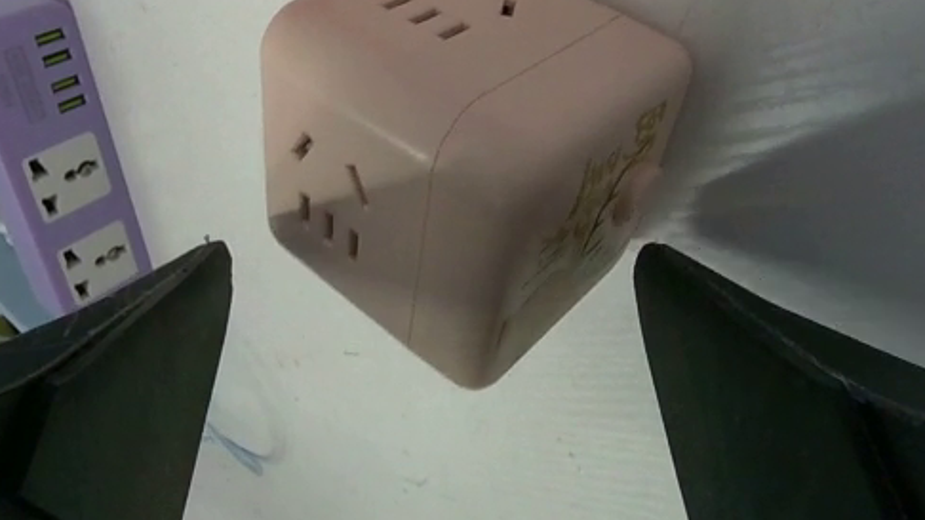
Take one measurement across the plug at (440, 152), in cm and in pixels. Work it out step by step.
Actual size ≈ 7.8 cm
Opposite edges: (263, 71), (629, 240)
Size in the image = √((629 − 263)² + (240 − 71)²) = 403 px
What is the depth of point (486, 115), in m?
0.109
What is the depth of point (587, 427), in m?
0.204
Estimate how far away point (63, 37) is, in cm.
31.5
